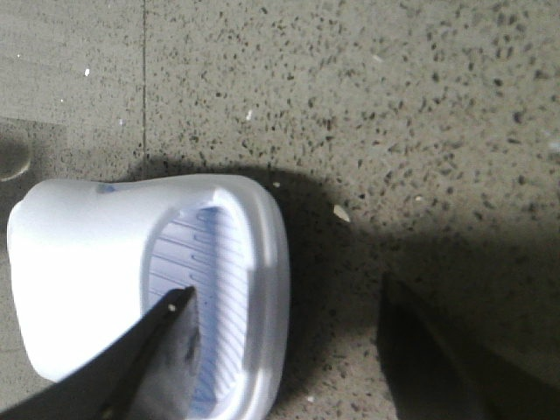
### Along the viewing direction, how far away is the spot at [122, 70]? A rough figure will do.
24 centimetres

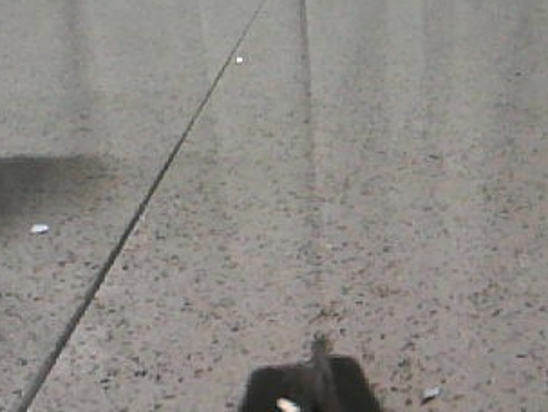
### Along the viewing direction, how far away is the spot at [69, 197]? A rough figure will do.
39 centimetres

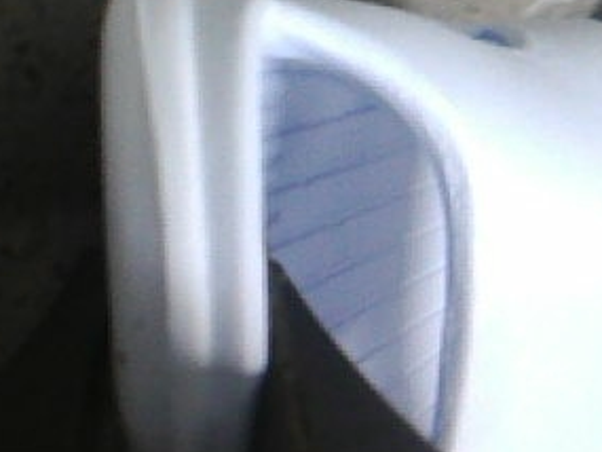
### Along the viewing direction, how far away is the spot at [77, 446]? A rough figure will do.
7 centimetres

